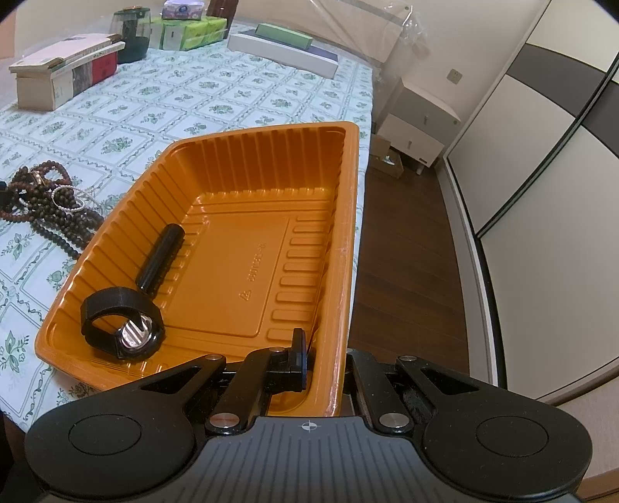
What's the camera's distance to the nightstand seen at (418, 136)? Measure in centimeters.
145.0 centimeters
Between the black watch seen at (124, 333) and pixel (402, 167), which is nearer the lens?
the black watch seen at (124, 333)
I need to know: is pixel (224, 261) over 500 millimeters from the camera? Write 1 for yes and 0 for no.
0
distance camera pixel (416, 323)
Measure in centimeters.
98.5 centimeters
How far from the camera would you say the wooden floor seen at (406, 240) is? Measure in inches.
48.7 inches
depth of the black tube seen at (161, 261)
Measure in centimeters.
22.2 centimeters
